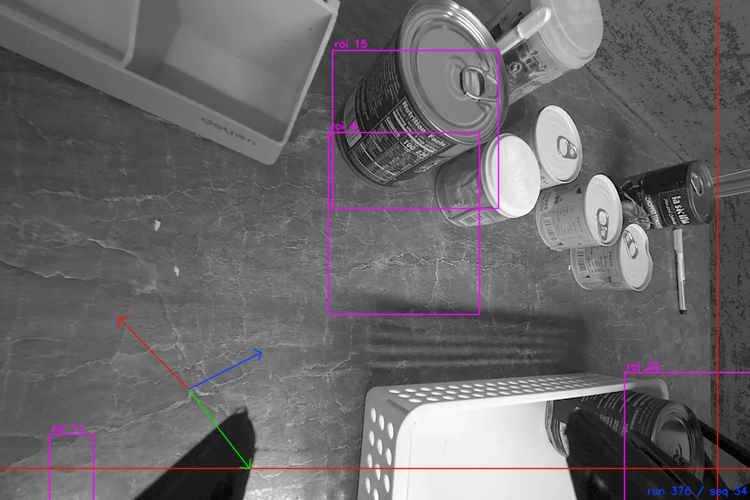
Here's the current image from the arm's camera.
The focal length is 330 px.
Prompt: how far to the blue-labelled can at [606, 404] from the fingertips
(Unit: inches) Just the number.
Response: 12

